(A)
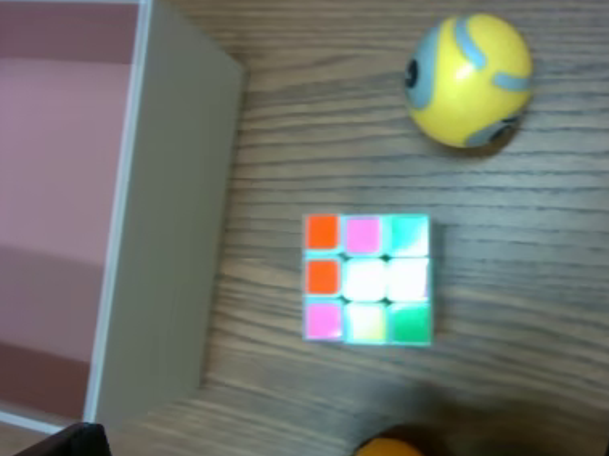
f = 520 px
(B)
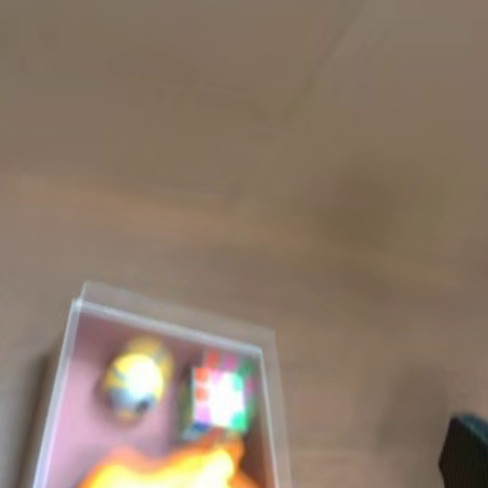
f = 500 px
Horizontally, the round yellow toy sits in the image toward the left.
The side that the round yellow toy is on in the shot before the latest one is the right.
